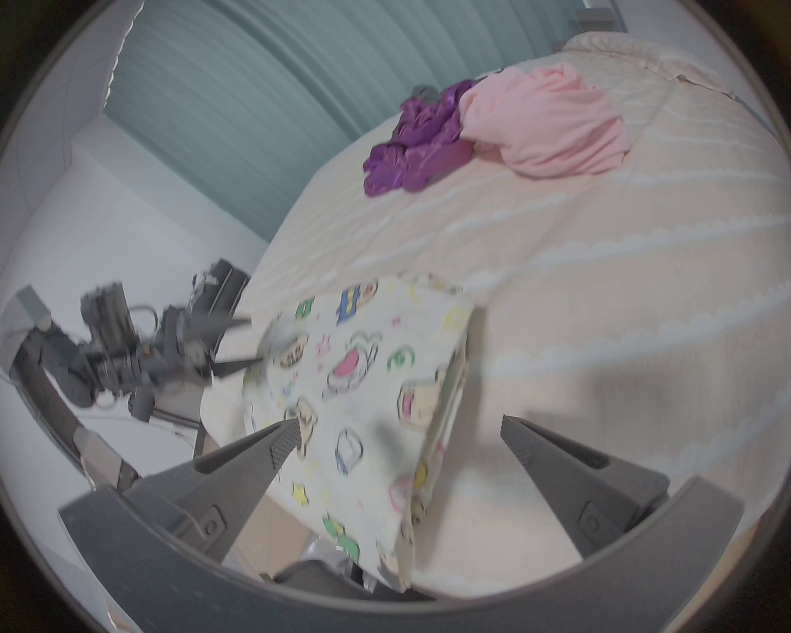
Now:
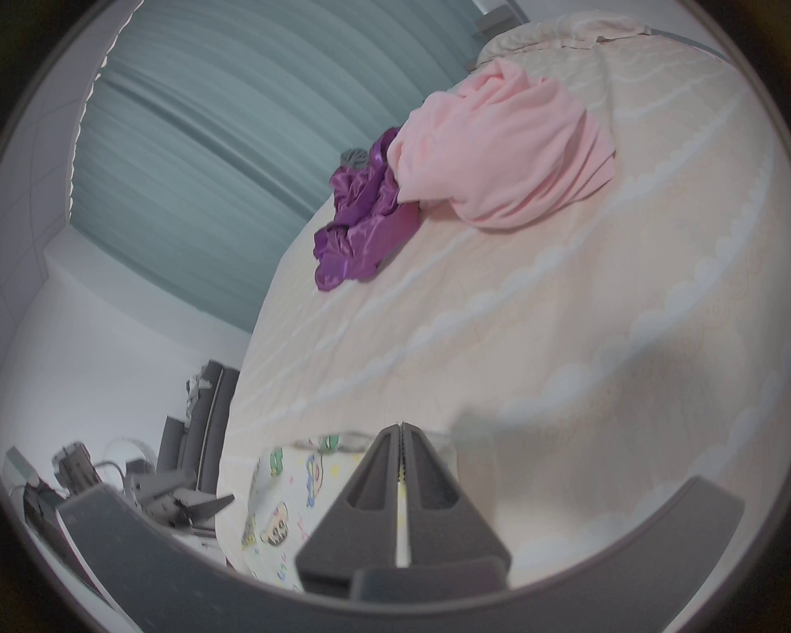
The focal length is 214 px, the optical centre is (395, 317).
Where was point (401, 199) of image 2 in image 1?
[462, 135]
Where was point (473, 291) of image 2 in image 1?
[498, 206]
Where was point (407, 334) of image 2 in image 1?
[442, 226]
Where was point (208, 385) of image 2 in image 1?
[214, 281]
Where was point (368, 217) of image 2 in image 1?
[428, 144]
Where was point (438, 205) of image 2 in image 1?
[489, 150]
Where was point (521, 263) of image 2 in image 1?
[536, 197]
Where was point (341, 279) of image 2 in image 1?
[389, 188]
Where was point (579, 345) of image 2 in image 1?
[557, 244]
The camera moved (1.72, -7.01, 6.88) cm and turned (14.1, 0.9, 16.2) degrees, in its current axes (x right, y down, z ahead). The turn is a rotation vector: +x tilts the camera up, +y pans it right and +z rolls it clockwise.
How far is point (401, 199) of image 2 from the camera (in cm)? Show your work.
Match in image 1: (462, 135)
Lens distortion: too large to triangulate
Depth by eye ≈ 20.3 cm
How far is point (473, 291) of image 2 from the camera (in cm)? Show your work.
Match in image 1: (498, 206)
Lens distortion: too large to triangulate
Depth by eye ≈ 15.2 cm
